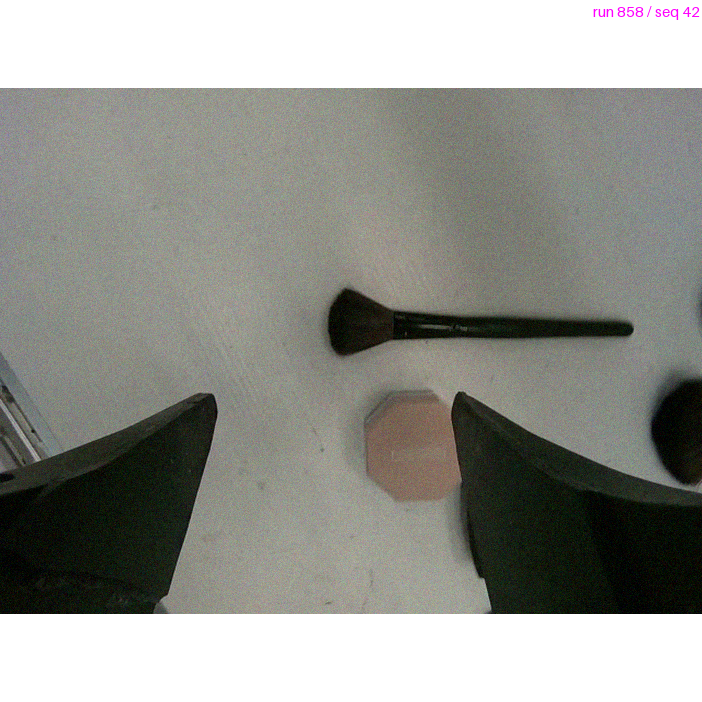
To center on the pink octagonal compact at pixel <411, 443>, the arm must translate right.
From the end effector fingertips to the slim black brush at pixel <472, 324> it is 14.6 cm.
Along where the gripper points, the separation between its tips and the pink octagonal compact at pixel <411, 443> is 4.1 cm.
